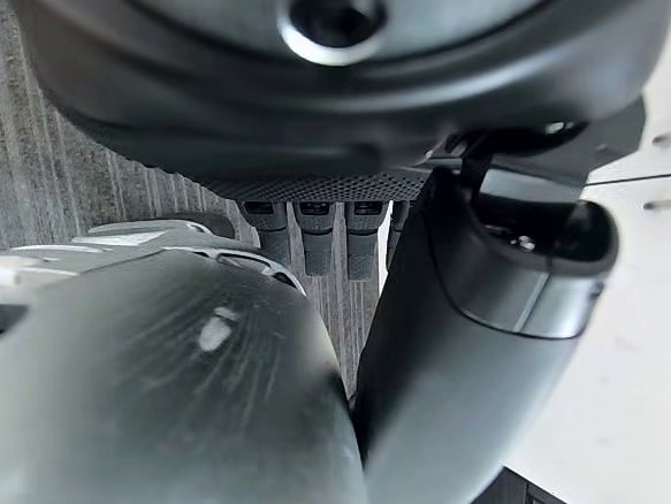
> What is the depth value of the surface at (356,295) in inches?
29.1
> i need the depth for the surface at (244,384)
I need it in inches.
2.7
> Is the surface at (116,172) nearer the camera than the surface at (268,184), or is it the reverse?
surface at (268,184)
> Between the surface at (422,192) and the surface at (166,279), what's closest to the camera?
surface at (422,192)
